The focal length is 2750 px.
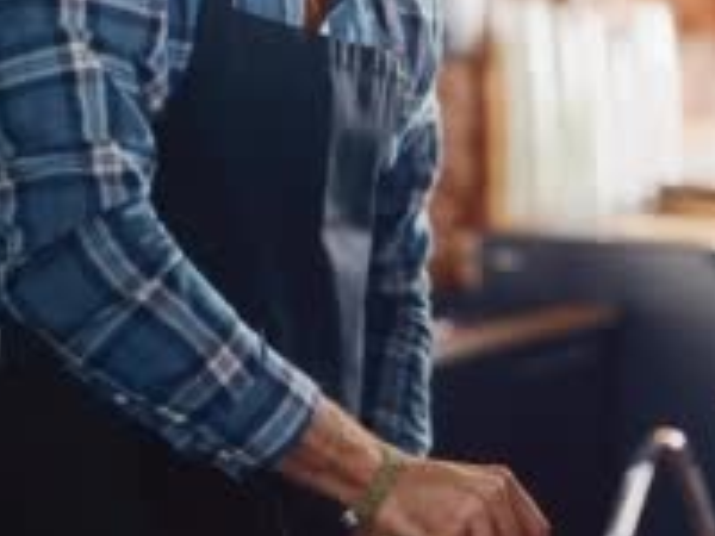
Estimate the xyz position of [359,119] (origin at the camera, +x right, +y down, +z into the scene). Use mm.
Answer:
(2, -142, 2649)

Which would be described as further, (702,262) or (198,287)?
(702,262)

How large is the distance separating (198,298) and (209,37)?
0.91ft

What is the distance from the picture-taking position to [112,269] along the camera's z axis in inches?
92.3

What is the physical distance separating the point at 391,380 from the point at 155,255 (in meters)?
0.53

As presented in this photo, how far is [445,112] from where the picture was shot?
4637mm

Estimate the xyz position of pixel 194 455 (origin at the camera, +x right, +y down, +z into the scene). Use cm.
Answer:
(-14, 16, 246)

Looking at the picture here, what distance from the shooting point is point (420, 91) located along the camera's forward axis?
275 cm

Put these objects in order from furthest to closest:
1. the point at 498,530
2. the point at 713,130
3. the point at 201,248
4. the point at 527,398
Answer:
the point at 713,130
the point at 527,398
the point at 201,248
the point at 498,530

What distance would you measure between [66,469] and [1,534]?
0.31 ft

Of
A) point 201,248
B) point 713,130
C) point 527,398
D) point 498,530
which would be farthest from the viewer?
point 713,130

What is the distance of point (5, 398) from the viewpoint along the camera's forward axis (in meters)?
2.60

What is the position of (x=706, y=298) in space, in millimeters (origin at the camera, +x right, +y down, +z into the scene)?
(575, 51, 4524)

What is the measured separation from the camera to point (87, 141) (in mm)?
2331

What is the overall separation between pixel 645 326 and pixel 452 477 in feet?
7.80

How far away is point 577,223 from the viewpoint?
187 inches

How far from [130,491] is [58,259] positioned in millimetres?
301

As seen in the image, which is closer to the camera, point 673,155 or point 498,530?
point 498,530

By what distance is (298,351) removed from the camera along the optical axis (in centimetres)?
266

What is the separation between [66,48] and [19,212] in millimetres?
144

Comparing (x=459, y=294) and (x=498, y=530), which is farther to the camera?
(x=459, y=294)

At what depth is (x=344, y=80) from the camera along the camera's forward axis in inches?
103

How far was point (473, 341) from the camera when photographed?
167 inches
